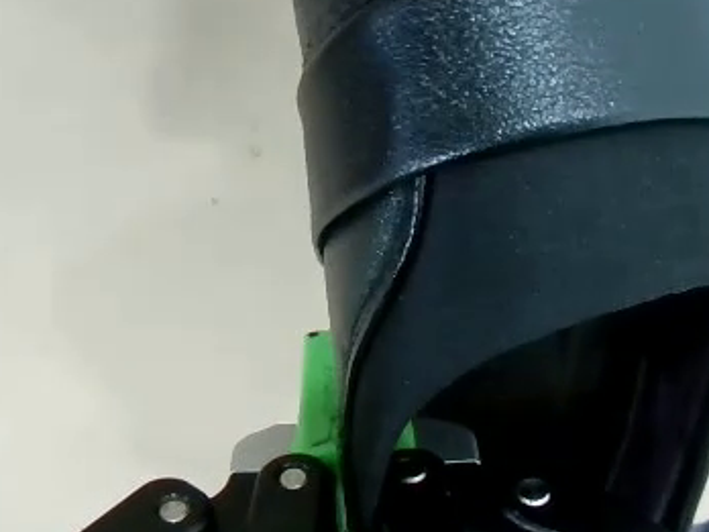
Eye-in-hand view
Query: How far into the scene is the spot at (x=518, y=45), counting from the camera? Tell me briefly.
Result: Looks like 8.0 centimetres.
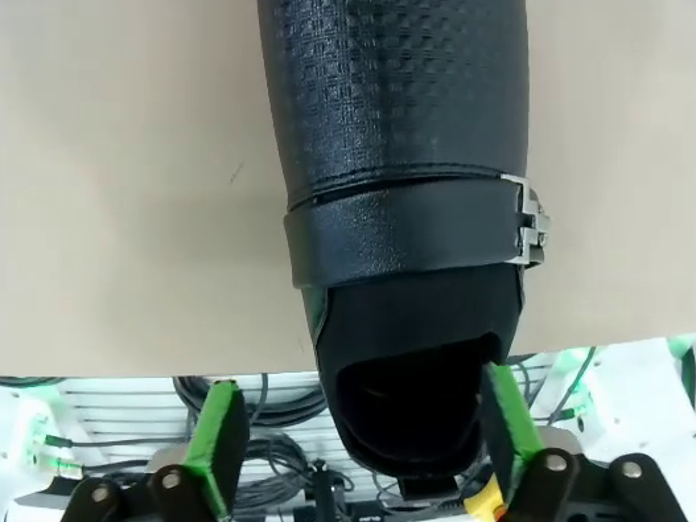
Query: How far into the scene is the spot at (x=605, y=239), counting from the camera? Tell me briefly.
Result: Looks like 20.9 centimetres.
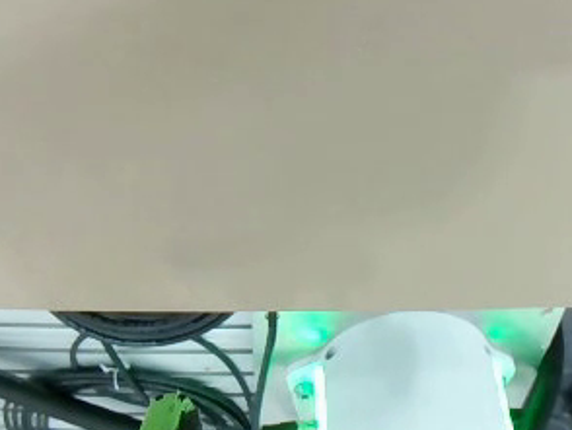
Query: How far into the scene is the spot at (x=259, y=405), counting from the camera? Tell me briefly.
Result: Looks like 53.8 centimetres.
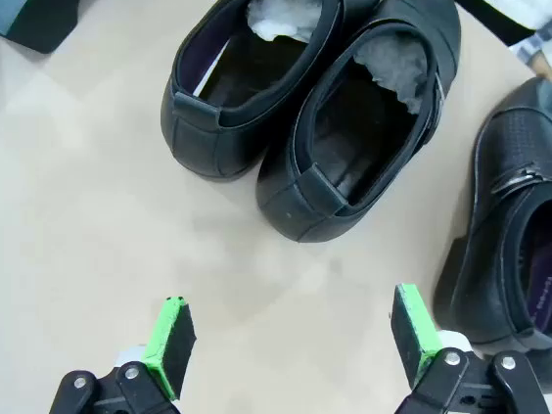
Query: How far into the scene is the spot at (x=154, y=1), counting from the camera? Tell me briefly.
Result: Looks like 24.9 centimetres.
